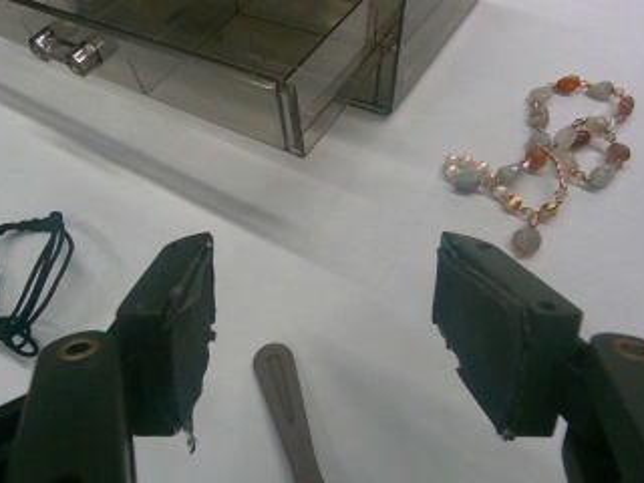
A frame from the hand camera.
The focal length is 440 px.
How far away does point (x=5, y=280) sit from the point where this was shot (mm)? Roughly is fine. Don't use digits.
One hundred sixty-three millimetres
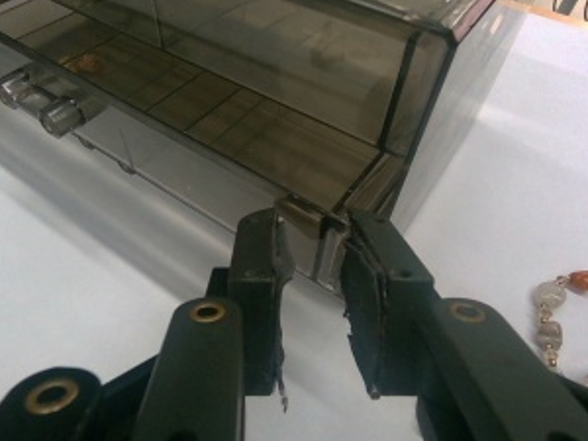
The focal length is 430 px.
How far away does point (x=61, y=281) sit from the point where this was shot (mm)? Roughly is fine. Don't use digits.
One hundred fifty-eight millimetres
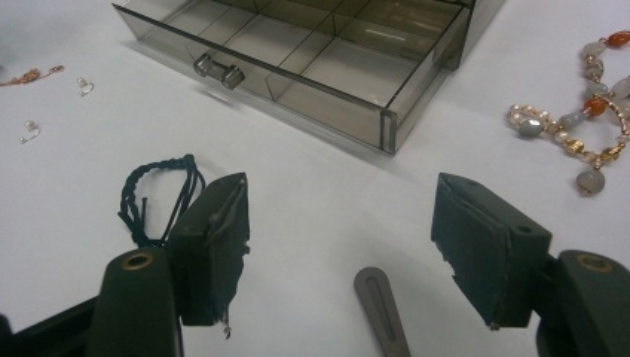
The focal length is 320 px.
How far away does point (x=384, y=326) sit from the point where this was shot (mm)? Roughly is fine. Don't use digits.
One hundred seventeen millimetres
